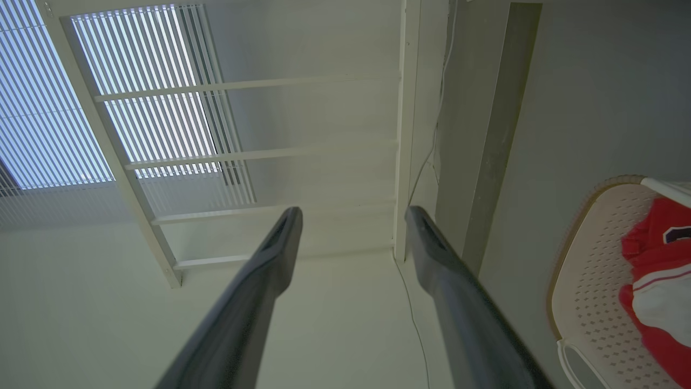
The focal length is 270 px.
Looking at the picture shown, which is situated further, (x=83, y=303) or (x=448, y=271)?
(x=83, y=303)

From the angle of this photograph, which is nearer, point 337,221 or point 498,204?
point 498,204

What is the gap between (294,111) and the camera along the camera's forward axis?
93.1 cm

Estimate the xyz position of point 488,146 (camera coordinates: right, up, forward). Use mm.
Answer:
(352, 116, 646)

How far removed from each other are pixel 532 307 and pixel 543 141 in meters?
0.398

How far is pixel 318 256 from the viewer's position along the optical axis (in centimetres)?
99.0

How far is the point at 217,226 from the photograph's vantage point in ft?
3.303

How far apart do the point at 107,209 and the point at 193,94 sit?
27.76 inches

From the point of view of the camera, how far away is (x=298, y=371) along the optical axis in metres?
0.874

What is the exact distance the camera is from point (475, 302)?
68mm

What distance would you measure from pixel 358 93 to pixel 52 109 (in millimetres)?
1058

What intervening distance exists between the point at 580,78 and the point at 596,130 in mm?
98

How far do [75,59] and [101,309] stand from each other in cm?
82.8

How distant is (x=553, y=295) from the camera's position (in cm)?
39.8

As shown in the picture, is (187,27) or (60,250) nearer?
(187,27)

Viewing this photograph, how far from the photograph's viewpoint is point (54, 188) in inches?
38.88

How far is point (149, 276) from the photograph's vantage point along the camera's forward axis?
0.953m

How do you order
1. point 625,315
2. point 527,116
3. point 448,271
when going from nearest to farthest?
point 448,271
point 625,315
point 527,116

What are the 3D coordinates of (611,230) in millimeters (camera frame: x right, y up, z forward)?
(350, -49, 334)

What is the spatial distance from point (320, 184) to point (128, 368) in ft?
2.965

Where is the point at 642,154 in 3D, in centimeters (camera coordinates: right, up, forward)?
(43.2, 5.7, 36.3)

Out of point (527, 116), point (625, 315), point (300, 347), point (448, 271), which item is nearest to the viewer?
point (448, 271)

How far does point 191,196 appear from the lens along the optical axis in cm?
102.2
